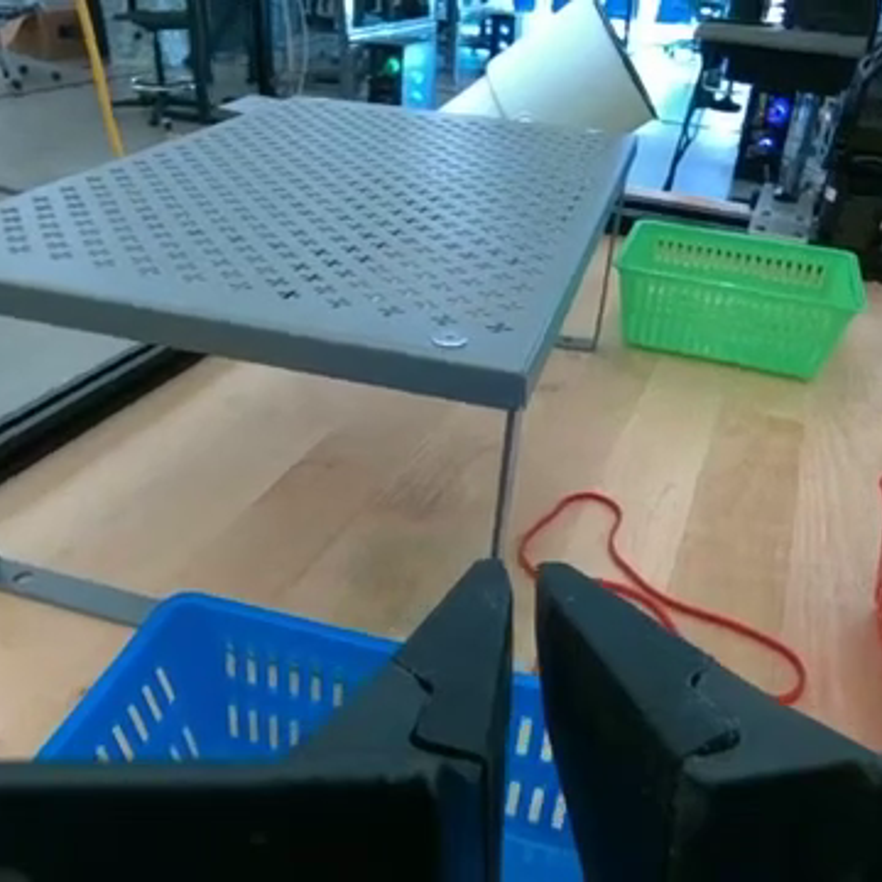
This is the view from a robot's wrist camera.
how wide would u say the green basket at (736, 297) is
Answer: About 13.8 cm.
